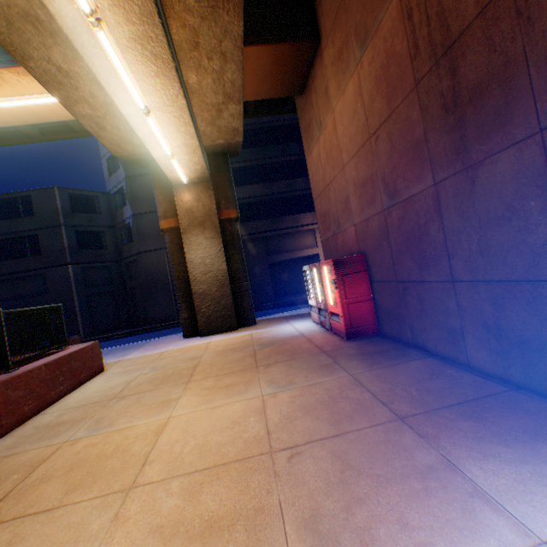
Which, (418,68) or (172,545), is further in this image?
(418,68)

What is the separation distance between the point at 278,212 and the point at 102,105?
17320 millimetres

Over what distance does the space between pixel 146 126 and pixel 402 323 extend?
770cm

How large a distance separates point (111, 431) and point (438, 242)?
5.81 metres

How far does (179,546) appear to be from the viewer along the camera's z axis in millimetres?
2070

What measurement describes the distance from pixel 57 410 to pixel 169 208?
7798 mm

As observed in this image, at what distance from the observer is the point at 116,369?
8.05m

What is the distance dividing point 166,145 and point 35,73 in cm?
289

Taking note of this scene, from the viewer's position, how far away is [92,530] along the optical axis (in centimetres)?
237

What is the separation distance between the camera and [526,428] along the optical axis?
8.64 ft

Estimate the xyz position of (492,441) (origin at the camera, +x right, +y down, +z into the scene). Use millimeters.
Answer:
(2045, 1566, 2551)

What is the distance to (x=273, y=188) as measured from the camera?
22.8 metres

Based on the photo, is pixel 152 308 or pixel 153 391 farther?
pixel 152 308

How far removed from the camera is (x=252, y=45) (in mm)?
6910

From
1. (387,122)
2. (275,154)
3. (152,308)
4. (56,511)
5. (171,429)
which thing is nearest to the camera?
(56,511)

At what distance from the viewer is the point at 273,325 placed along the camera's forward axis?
34.7ft

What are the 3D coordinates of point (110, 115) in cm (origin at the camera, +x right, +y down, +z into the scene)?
(-430, -416, 722)

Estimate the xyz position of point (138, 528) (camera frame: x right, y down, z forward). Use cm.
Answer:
(-113, 215, 230)

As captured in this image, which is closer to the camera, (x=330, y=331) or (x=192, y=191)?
(x=330, y=331)

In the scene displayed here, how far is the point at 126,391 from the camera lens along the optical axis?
588cm

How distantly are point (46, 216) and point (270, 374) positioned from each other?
23931 millimetres

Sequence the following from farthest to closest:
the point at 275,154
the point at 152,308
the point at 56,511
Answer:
the point at 275,154
the point at 152,308
the point at 56,511

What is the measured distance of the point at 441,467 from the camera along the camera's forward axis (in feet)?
7.73
